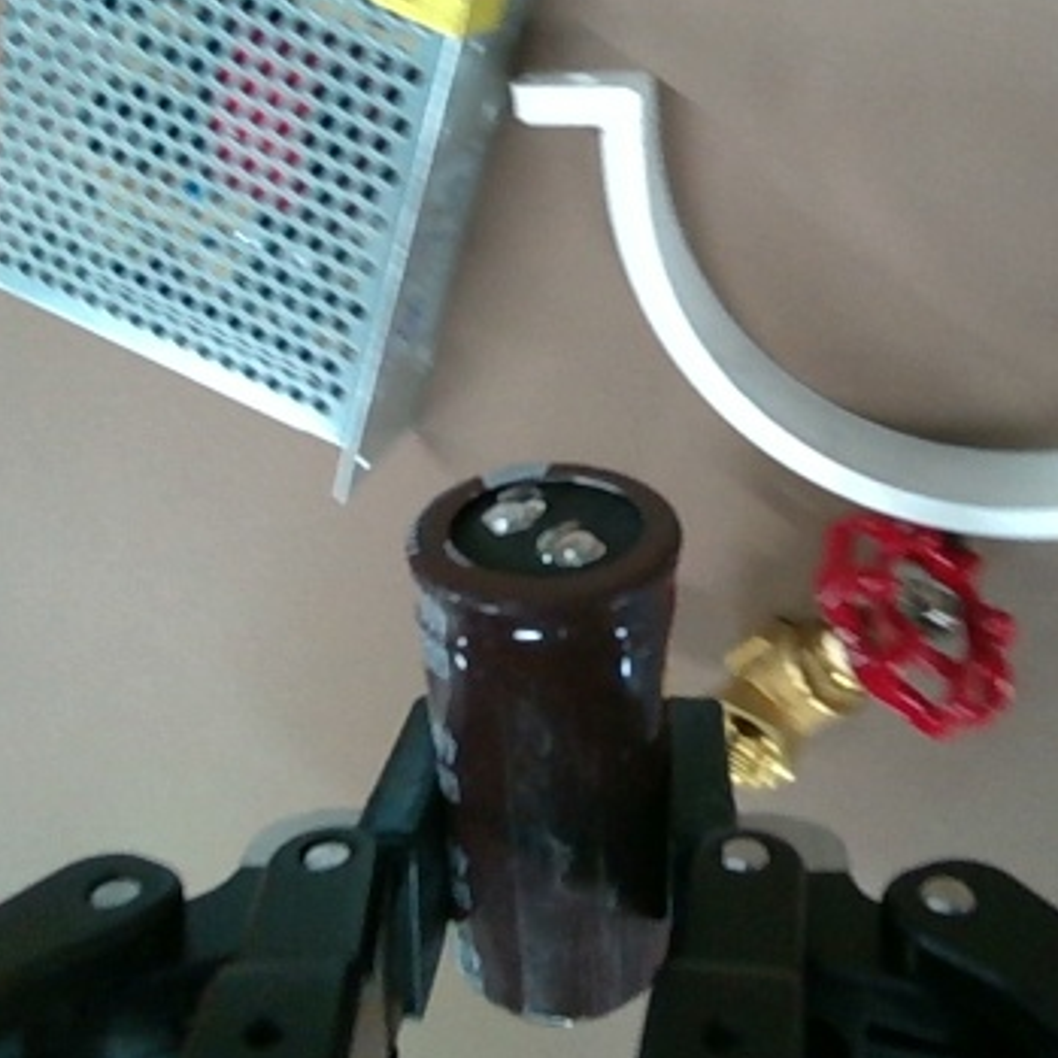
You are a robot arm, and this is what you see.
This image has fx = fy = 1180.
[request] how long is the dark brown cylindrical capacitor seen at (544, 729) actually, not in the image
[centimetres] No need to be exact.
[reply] Roughly 6 cm
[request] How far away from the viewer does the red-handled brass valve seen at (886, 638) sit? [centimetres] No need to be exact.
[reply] Roughly 24 cm
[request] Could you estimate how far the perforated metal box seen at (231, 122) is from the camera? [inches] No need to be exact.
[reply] Roughly 9 in
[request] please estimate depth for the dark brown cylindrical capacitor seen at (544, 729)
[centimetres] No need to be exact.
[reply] Roughly 12 cm
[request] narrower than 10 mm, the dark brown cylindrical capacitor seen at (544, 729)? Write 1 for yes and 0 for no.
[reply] 0
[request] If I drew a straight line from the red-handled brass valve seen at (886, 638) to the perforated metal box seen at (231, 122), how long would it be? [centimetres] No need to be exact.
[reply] Roughly 17 cm
